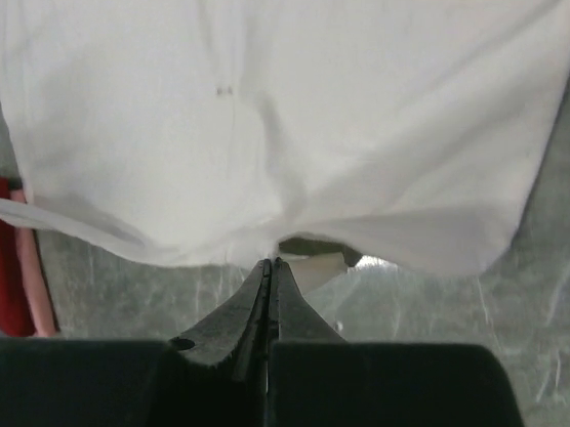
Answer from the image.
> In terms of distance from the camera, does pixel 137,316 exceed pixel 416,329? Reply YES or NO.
YES
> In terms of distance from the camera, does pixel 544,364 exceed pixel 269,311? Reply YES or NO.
YES
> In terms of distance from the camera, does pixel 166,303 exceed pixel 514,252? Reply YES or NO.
YES
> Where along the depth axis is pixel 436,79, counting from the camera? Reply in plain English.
Roughly 10.0 inches.
